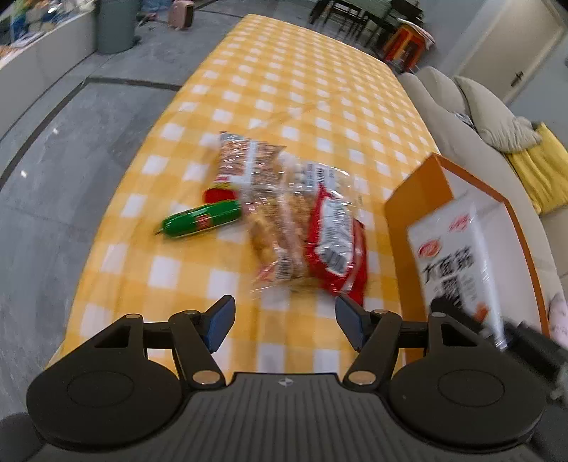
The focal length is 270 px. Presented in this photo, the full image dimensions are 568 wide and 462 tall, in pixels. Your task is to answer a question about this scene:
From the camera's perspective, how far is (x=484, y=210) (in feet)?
1.199

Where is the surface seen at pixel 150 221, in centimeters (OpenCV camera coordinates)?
(-13.4, -1.5, 24.2)

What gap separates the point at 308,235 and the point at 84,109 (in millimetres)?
1129

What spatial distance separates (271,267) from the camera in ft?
0.754

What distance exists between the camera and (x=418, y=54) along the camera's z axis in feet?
6.610

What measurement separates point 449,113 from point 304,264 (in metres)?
1.069

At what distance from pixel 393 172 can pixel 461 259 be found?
322 mm

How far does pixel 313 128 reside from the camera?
40.8cm

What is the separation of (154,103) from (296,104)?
0.785 m

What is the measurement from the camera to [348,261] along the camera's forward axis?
242 millimetres

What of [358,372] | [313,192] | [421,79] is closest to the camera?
[358,372]

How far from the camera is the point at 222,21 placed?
64.40 inches

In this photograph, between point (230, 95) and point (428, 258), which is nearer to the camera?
point (428, 258)

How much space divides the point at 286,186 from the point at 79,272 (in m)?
0.589

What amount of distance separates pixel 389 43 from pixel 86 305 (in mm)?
3246

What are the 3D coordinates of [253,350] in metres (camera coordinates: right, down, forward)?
(-0.027, 0.100, 0.217)

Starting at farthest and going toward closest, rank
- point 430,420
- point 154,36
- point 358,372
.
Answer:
point 154,36 → point 358,372 → point 430,420

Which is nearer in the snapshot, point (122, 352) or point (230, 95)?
point (122, 352)

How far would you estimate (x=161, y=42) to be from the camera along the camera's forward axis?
1.194 metres

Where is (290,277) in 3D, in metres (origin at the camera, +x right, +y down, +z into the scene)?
(0.005, 0.036, 0.231)

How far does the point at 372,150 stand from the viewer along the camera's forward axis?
1.432 ft

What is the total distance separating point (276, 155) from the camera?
0.999ft

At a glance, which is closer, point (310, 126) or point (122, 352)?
point (122, 352)
